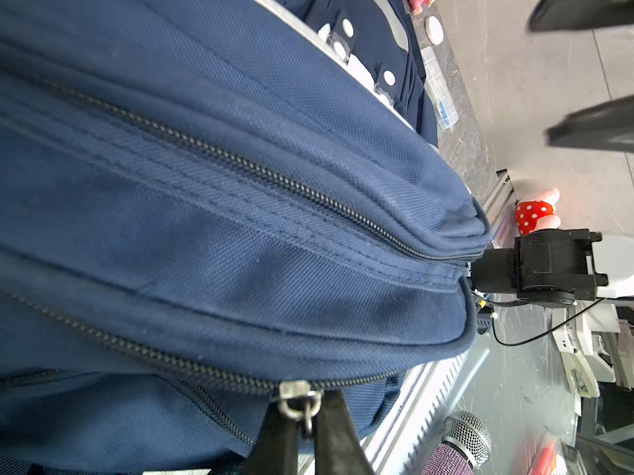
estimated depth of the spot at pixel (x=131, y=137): 2.7 in
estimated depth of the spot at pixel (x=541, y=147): 22.3 in
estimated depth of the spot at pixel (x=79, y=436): 3.7 in
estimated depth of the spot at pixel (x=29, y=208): 2.5 in
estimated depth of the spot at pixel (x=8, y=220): 2.5 in
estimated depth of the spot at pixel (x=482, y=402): 16.8 in
